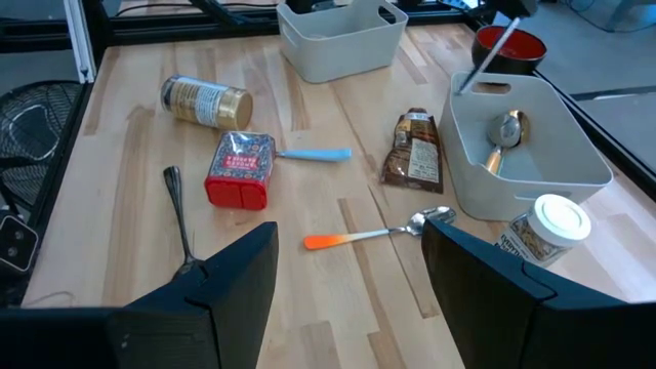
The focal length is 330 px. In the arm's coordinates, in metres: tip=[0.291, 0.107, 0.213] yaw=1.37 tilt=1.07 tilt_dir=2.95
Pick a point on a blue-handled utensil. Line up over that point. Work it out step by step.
Blue-handled utensil: pixel (338, 154)
Going straight down, the gripper lands: below the image
Gap right in the image ≈ 0.002 m
Gap up in the image ≈ 0.248 m
Image right, in the arm's axes = (cos(yaw), sin(yaw)) = (cos(1.37), sin(1.37)) = (0.199, 0.980)
Image up, in the arm's axes = (-sin(yaw), cos(yaw)) = (-0.980, 0.199)
Move = gap right * image right + gap up * image up = 0.002 * (0.199, 0.980) + 0.248 * (-0.980, 0.199) = (-0.243, 0.051) m
New position = tip + move = (0.291, 0.107) + (-0.243, 0.051) = (0.048, 0.158) m
Length of the move = sqrt((-0.243)^2 + 0.051^2) = 0.248 m
Lined up before moving (within 0.02 m)? 0.248 >= 0.02, so no
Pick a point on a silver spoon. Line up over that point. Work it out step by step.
Silver spoon: pixel (441, 213)
Going straight down, the gripper lands: below the image
Gap right in the image ≈ 0.113 m
Gap up in the image ≈ 0.156 m
Image right, in the arm's axes = (cos(yaw), sin(yaw)) = (cos(1.37), sin(1.37)) = (0.199, 0.980)
Image up, in the arm's axes = (-sin(yaw), cos(yaw)) = (-0.980, 0.199)
Move = gap right * image right + gap up * image up = 0.113 * (0.199, 0.980) + 0.156 * (-0.980, 0.199) = (-0.130, 0.142) m
New position = tip + move = (0.291, 0.107) + (-0.130, 0.142) = (0.161, 0.249) m
Length of the move = sqrt((-0.130)^2 + 0.142^2) = 0.193 m
Lined up before moving (within 0.02 m)? 0.193 >= 0.02, so no
